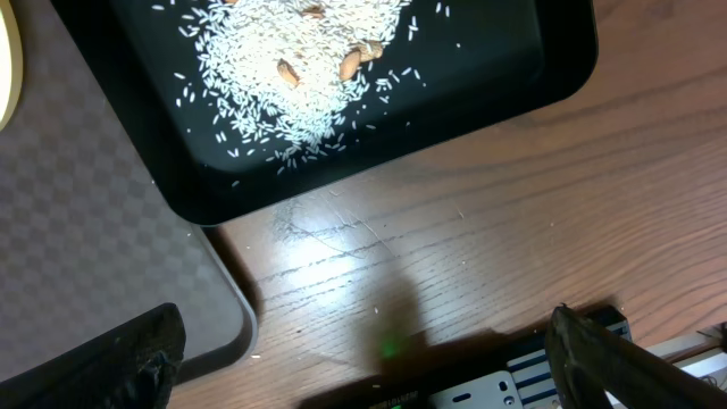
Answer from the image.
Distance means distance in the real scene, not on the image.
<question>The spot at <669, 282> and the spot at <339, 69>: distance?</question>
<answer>12.9in</answer>
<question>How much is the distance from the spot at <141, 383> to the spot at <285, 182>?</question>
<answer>7.5in</answer>
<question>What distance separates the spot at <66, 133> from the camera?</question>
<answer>10.0in</answer>
